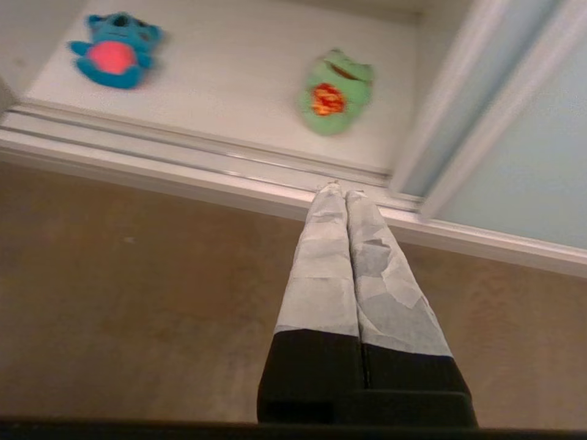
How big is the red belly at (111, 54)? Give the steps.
True size: about 6.0 cm
Edges: (111, 41), (111, 73)
Size in pixels = 73 - 41 = 32 px
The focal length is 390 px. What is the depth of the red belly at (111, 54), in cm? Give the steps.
Distance from the camera = focal length * true size / size in pixels = 390 * 6.0 / 32 = 73.1 cm
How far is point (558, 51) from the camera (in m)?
0.382
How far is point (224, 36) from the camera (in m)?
0.878
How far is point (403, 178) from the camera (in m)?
0.691
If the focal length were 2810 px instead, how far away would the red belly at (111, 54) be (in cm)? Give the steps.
Distance from the camera = focal length * true size / size in pixels = 2810 * 6.0 / 32 = 526.9 cm
